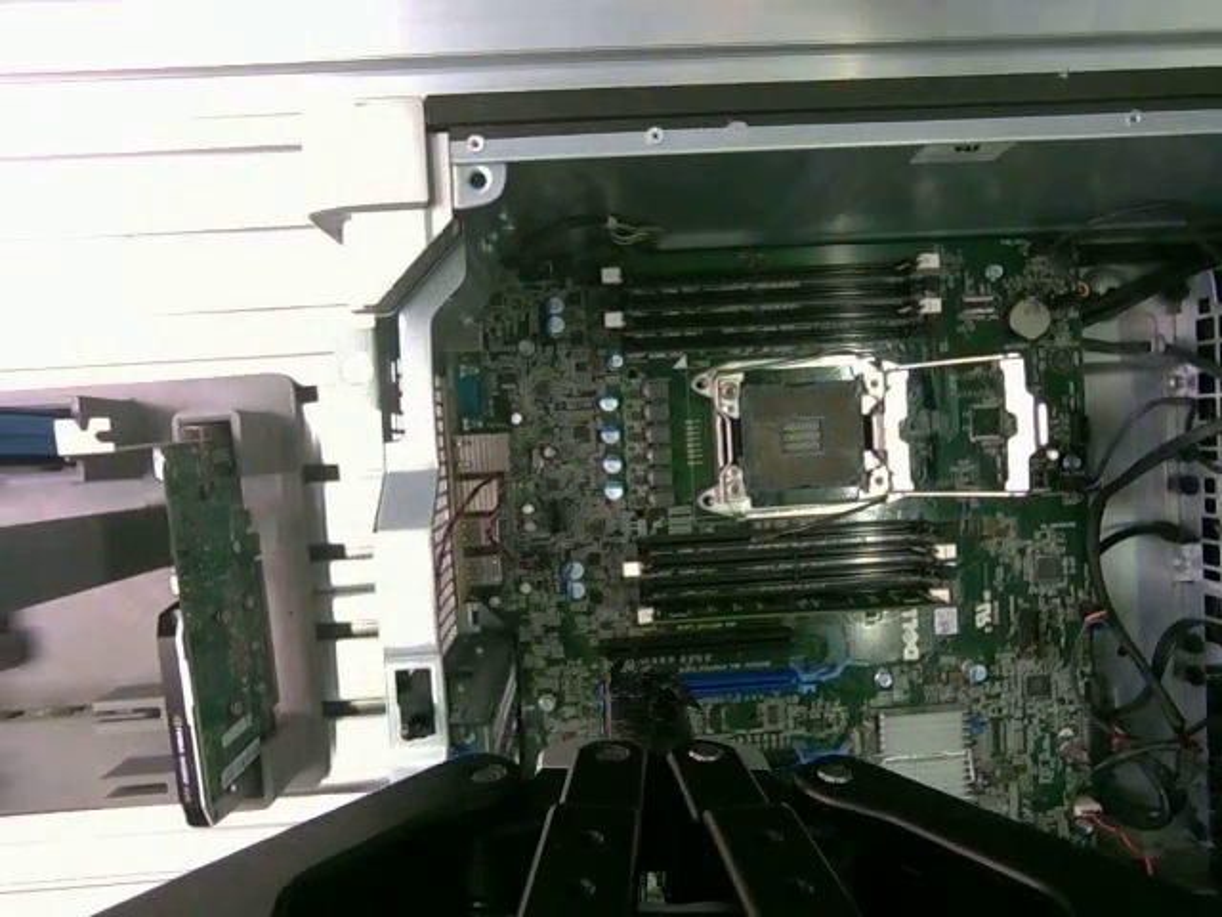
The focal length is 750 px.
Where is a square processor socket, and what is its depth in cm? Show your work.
Position in the image: (804, 430)
Endpoints: (742, 438), (864, 435)
Apparent size = sqrt((864 - 742)^2 + (438 - 435)^2) = 122 px
True size ≈ 5.9 cm
Depth = focal length * true size / apparent size = 750 * 5.9 / 122 = 36.3 cm
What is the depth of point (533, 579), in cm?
36.0
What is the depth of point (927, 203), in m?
0.294
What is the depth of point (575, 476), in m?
0.359
